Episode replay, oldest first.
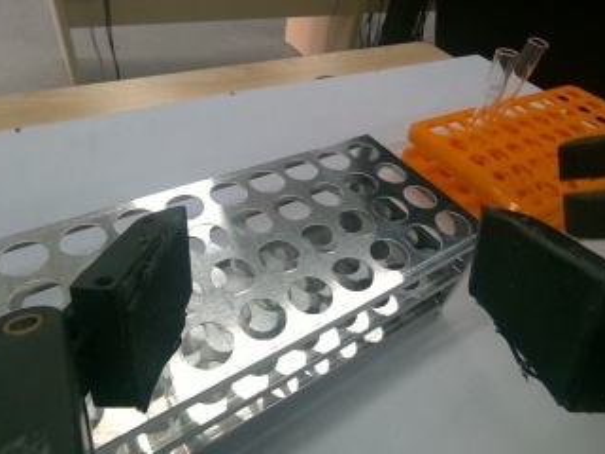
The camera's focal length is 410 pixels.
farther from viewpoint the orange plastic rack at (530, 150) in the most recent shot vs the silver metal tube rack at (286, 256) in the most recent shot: the orange plastic rack
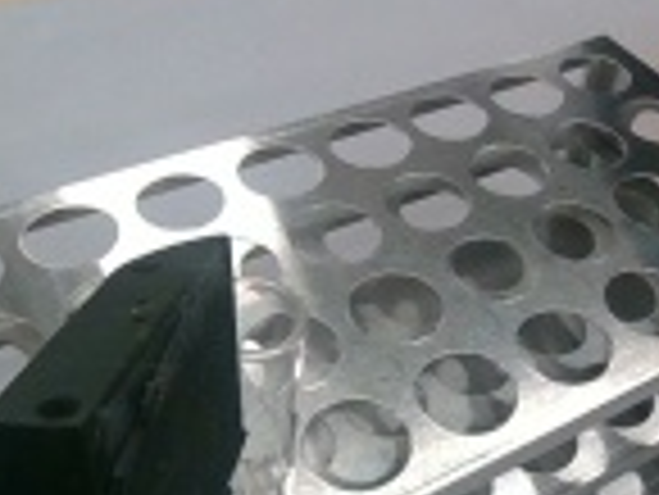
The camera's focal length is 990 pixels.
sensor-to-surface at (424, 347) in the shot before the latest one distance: 24.7 cm
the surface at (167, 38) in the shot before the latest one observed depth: 214.3 cm
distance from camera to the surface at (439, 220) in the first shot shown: 21.8 cm
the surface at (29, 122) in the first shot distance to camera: 37.9 cm
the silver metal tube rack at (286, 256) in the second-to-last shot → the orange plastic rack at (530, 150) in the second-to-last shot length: 25.4 cm
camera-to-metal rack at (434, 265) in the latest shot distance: 20.0 cm
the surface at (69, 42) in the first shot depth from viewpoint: 136.3 cm
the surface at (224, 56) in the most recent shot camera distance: 38.5 cm
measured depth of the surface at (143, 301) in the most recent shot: 8.8 cm
